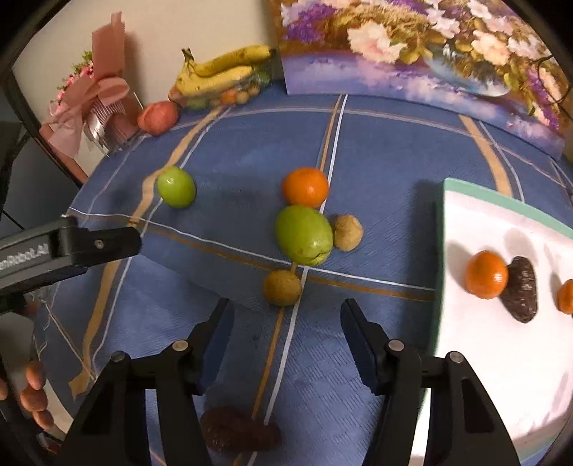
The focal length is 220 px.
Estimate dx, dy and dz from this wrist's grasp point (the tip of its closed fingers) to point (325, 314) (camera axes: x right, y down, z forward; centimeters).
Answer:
(2.7, 1.1, 1.5)

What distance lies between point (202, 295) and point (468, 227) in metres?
0.237

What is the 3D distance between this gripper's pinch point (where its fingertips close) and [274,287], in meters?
0.017

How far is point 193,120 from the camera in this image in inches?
13.52

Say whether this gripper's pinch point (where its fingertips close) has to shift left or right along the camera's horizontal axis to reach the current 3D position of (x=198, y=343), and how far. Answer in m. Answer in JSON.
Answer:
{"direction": "left", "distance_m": 0.035}

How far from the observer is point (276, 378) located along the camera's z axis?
129mm

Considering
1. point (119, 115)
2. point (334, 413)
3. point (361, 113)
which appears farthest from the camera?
point (119, 115)

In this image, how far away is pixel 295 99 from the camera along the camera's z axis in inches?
11.65

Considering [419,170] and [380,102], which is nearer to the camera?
[419,170]

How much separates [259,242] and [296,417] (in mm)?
138

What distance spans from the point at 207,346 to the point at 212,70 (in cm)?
44.6

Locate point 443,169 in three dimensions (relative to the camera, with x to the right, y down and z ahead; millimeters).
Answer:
(163, -79, 173)

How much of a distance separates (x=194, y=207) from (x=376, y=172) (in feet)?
0.620

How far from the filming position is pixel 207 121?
0.322 metres

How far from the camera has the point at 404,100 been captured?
0.249 metres

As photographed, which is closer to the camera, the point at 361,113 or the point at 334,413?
the point at 334,413

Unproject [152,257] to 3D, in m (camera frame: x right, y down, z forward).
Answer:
(-0.140, 0.013, 0.201)

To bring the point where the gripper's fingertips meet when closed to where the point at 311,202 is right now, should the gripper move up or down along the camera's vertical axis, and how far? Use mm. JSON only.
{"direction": "up", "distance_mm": 71}

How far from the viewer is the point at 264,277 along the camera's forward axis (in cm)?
16.7

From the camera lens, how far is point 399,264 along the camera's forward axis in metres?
0.148

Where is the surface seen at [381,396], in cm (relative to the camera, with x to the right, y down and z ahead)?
(6.3, 9.9, 10.8)

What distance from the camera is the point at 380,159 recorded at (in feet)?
0.643

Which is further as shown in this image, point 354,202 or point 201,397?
point 354,202

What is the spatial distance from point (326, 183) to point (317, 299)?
0.092 m

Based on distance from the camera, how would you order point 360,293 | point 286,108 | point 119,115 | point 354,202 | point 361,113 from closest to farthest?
point 360,293 → point 354,202 → point 361,113 → point 286,108 → point 119,115

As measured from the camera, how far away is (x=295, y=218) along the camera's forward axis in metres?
0.149

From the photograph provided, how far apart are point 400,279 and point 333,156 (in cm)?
13.9
